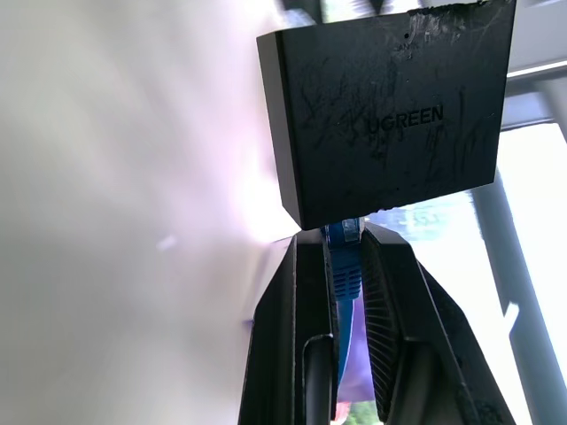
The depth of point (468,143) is 0.08 m.
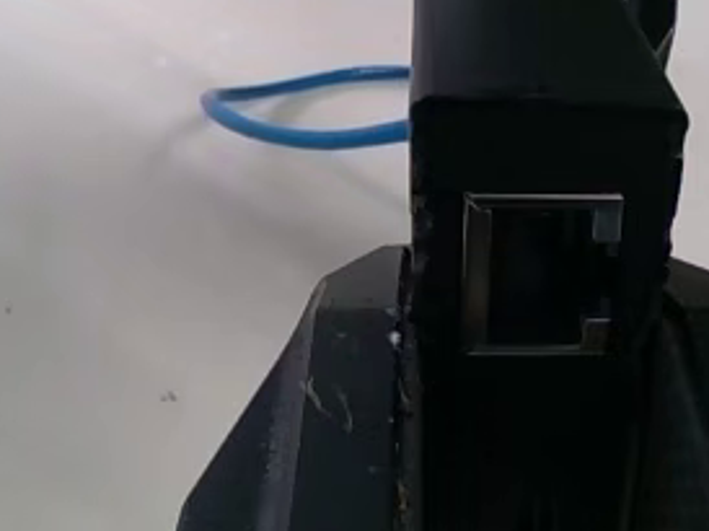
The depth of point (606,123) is 0.07 m.
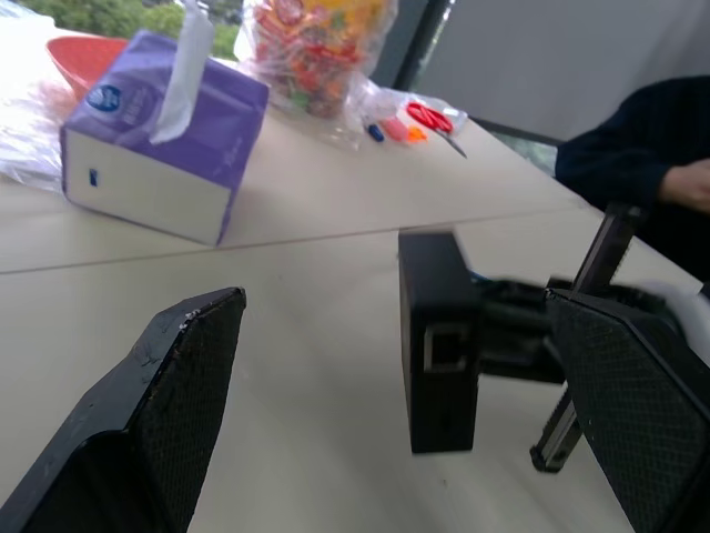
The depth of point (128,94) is 0.21 m.
